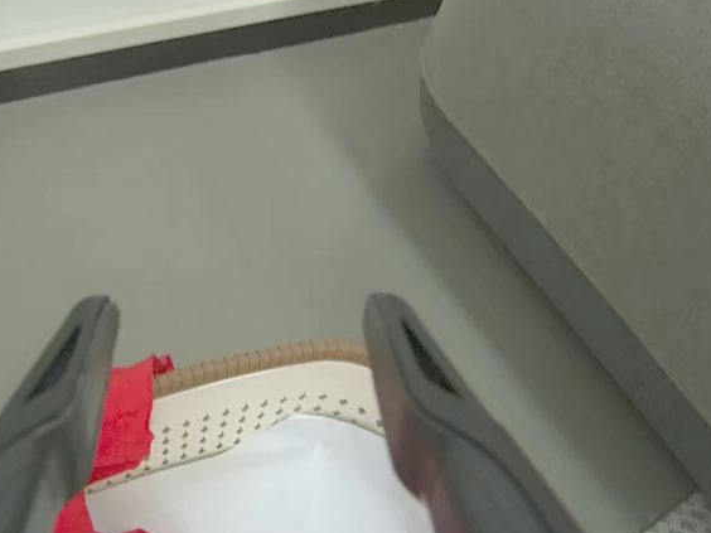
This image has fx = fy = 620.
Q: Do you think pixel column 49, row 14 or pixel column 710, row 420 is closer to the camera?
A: pixel column 710, row 420
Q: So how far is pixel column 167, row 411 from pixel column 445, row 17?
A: 415 millimetres
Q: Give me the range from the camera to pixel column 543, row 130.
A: 500 millimetres
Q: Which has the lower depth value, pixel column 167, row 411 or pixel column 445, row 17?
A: pixel column 167, row 411
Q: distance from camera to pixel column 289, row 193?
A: 627 millimetres
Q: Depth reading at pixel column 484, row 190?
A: 588 millimetres
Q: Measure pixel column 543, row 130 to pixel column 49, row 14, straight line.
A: 455 millimetres
